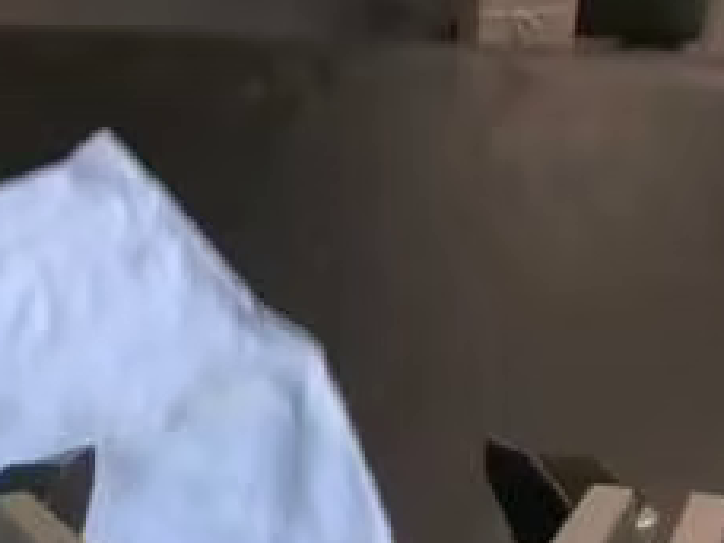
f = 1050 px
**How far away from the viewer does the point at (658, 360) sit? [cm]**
37.1 cm

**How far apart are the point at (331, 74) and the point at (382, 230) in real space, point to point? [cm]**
12.1 cm

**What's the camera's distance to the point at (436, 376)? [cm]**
36.6 cm

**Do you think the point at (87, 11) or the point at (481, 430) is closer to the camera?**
the point at (481, 430)

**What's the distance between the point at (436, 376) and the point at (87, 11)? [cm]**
213.0 cm

